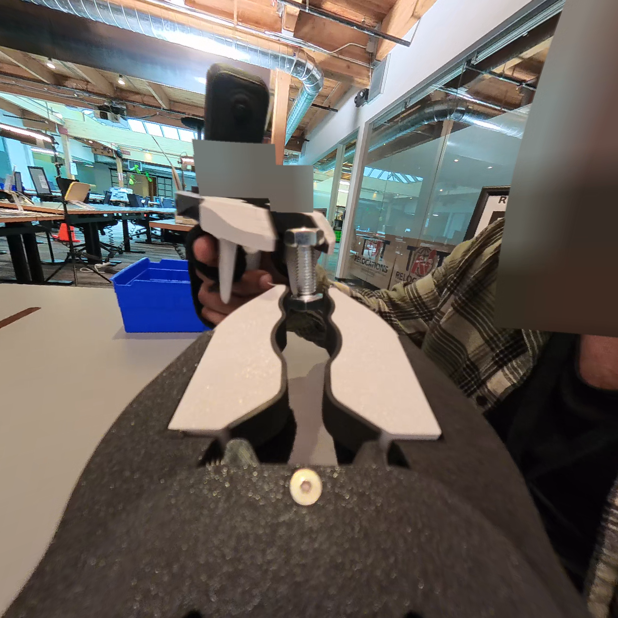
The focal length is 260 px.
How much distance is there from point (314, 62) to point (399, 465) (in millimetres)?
4216

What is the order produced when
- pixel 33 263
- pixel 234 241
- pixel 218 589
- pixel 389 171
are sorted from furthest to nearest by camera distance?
pixel 389 171, pixel 33 263, pixel 234 241, pixel 218 589

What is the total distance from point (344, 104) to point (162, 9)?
2.79 m

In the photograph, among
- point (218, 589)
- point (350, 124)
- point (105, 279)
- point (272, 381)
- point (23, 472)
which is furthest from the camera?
point (350, 124)

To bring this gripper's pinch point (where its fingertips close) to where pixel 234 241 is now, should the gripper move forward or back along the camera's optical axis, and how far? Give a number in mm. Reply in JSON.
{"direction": "back", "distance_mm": 22}

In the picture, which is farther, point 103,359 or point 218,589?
point 103,359

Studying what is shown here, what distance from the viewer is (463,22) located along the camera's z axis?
208.2 cm

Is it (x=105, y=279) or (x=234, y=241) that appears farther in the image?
(x=105, y=279)

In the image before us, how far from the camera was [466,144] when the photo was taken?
9.000 ft

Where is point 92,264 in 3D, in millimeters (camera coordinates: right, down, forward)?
(-2803, -582, 3363)

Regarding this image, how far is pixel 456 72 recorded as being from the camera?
2280 millimetres

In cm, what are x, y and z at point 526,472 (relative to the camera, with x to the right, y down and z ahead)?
(21.2, 15.9, 25.3)

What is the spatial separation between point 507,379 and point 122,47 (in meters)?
4.83

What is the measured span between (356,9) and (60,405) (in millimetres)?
4589

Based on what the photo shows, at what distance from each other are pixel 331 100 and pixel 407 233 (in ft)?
12.04

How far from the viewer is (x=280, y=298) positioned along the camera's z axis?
0.372ft

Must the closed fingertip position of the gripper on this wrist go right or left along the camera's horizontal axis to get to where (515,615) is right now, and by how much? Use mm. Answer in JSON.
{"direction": "right", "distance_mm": 30}

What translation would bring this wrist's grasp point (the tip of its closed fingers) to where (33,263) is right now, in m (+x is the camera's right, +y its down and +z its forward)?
(-2.692, -0.433, 2.392)

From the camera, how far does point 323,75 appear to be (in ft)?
10.55

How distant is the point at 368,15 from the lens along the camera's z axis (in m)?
3.07

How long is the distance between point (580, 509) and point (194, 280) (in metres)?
0.38

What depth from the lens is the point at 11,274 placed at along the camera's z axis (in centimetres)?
275.8

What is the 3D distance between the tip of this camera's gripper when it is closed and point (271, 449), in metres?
0.21

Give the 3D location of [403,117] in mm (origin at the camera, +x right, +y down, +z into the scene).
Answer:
(1161, -2359, 3197)

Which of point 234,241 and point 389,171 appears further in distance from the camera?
point 389,171

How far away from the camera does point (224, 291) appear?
0.15 metres

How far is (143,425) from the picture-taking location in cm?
6.3
